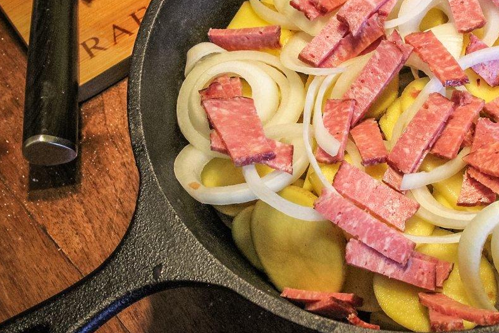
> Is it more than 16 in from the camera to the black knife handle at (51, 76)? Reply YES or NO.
YES.
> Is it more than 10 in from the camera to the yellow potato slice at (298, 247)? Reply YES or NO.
YES.
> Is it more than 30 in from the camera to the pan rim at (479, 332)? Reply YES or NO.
NO.
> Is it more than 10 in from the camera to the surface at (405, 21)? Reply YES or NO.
YES.
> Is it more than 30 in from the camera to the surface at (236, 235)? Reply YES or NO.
NO.
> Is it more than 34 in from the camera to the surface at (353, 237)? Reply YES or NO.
NO.
